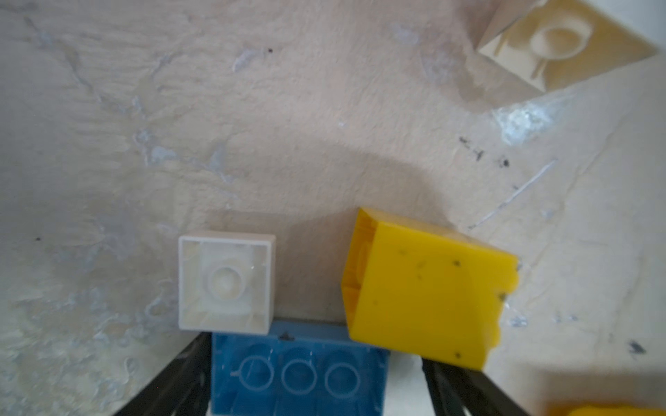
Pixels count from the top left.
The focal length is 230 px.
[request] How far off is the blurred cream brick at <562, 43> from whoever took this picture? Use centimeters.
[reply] 7.1 cm, roughly.
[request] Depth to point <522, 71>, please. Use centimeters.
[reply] It's about 8.5 cm away.
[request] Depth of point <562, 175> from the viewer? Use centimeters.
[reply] I'd say 8.9 cm.
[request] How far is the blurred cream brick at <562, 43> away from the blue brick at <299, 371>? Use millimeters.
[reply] 132 mm or so.
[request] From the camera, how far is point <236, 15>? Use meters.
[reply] I'd say 0.085 m.
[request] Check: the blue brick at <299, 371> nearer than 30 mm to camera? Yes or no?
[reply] no
